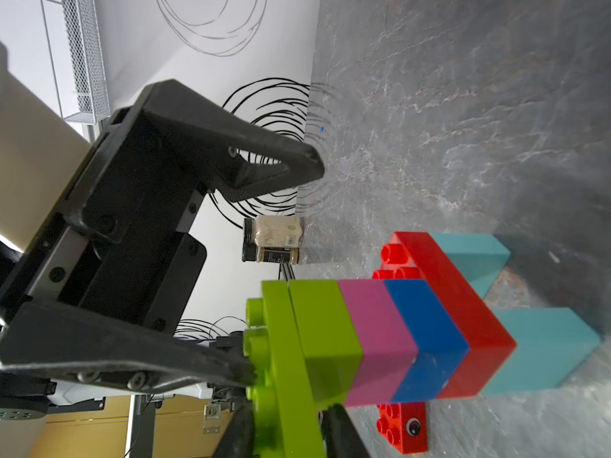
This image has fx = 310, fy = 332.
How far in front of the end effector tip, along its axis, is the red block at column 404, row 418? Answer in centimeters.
Estimated 7.6cm.

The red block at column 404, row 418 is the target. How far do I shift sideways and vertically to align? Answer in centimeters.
Roughly 7.5cm to the right and 11.0cm down.

